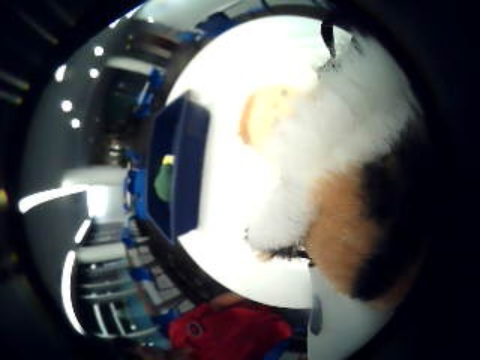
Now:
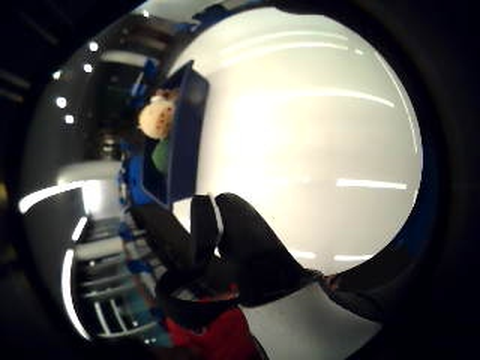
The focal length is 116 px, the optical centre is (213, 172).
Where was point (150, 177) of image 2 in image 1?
[154, 202]
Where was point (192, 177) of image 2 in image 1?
[194, 213]
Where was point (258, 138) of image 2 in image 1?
[259, 188]
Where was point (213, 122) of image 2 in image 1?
[215, 160]
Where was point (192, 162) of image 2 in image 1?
[194, 198]
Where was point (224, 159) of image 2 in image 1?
[224, 201]
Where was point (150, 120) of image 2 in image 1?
moved
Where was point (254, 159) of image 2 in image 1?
[253, 208]
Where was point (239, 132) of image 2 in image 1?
[240, 177]
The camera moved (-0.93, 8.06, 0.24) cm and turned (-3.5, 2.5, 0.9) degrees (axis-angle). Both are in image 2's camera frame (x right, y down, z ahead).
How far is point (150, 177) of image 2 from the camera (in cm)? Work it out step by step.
In image 1: (154, 202)
Lens distortion: too large to triangulate
Depth by eye ≈ 42.7 cm
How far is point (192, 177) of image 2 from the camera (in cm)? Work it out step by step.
In image 1: (194, 213)
Lens distortion: small
Without the rotation = (194, 213) rotated by (3.5, -2.5, -0.9) degrees = (190, 206)
Disparity in y = 206 - 177 = 29 px
Pixels from centre = 206 - 172 = 34 px
Depth = (focal length * move down - pixels from centre * move ahead) / disparity = (116 * 8.06 - 34 * 0.24) / 29 = (934.96 - 8.16) / 29 = 926.8 / 29 = 32.0 cm
